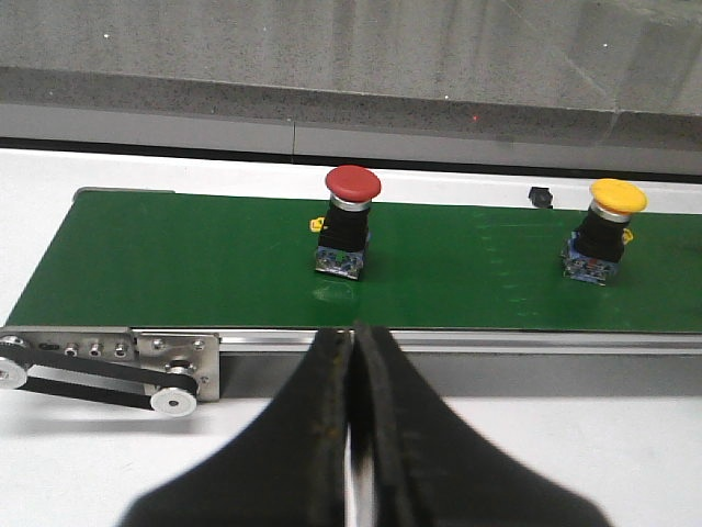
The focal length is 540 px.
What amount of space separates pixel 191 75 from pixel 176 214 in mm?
223

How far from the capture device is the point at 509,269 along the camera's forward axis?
0.419m

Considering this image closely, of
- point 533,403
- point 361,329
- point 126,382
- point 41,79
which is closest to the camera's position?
point 361,329

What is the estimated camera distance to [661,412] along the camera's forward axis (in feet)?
1.350

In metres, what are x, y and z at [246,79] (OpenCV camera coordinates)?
(-0.116, -0.175, 0.593)

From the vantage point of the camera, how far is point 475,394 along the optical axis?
1.340 feet

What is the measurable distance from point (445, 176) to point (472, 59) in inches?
6.95

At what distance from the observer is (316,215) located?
1.480 ft

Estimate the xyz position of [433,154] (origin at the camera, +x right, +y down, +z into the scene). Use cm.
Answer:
(10.0, -10.4, 65.7)

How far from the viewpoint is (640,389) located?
0.427 metres

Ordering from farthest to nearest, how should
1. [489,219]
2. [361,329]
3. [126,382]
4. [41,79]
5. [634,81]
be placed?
[634,81] > [41,79] > [489,219] > [126,382] > [361,329]

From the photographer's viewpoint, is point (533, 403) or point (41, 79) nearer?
point (533, 403)

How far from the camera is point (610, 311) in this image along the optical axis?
391 millimetres

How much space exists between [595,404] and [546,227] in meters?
0.148

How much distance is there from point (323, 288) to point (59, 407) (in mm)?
193

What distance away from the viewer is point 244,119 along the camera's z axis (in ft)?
2.013

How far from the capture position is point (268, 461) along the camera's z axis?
66 millimetres

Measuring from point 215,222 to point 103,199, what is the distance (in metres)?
0.094

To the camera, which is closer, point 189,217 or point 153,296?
point 153,296

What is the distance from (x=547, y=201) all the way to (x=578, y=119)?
0.103 meters

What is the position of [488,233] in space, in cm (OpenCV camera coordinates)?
(11.5, -0.5, 45.5)

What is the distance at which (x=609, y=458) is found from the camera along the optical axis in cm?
37.6

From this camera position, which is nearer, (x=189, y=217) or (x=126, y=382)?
(x=126, y=382)
